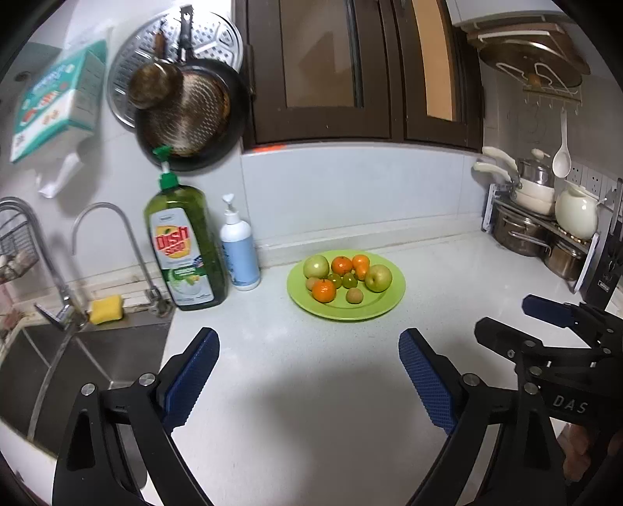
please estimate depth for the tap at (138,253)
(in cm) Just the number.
36.2
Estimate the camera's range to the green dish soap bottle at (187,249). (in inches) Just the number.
13.7
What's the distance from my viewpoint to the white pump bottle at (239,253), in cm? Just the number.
41.4
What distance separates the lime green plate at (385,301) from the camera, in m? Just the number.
0.383
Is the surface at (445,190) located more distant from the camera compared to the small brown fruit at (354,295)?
yes
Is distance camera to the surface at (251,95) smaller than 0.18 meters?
no
